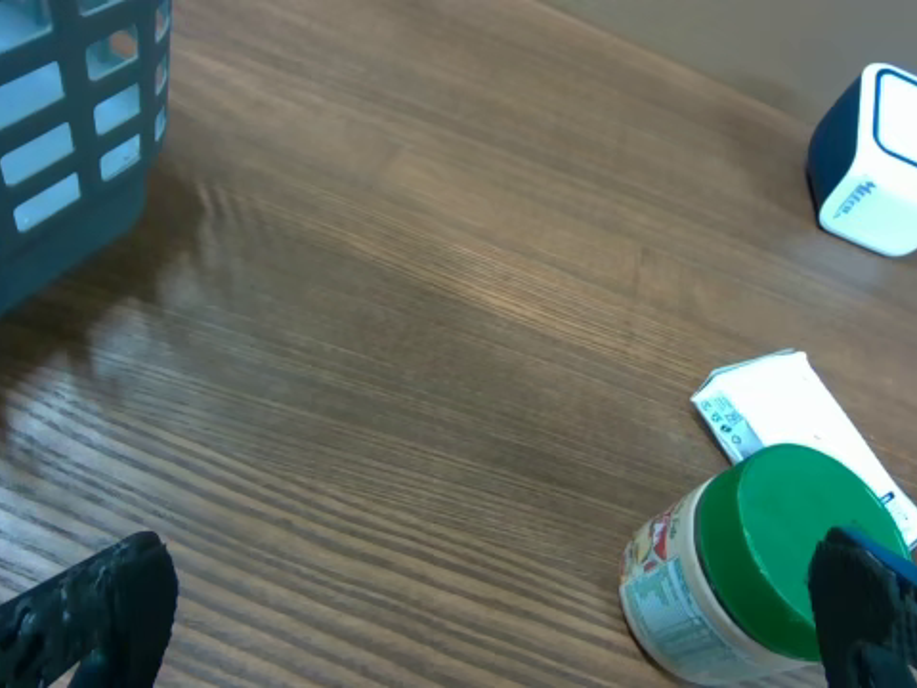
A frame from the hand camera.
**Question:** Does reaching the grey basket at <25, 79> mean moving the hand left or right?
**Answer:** Left.

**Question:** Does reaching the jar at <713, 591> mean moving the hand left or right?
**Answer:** Right.

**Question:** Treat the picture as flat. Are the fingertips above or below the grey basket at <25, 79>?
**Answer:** Below.

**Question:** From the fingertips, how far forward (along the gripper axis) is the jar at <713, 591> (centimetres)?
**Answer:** 7.3 centimetres.

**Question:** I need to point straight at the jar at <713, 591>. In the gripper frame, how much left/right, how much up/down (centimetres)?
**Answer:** Right by 7.1 centimetres, down by 8.7 centimetres.

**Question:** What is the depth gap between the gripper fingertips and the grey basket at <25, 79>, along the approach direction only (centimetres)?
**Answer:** 12.3 centimetres.

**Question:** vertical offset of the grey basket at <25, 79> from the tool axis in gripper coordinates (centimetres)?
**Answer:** Up by 6.3 centimetres.

